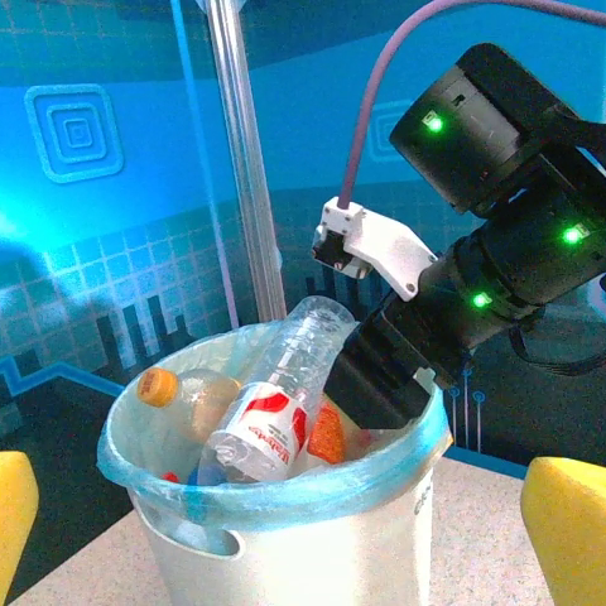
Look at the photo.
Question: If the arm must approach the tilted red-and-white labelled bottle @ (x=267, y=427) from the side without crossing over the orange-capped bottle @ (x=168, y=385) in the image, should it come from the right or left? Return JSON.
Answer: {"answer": "right"}

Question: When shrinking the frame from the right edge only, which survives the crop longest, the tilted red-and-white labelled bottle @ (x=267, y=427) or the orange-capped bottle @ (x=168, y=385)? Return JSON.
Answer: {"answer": "the orange-capped bottle"}

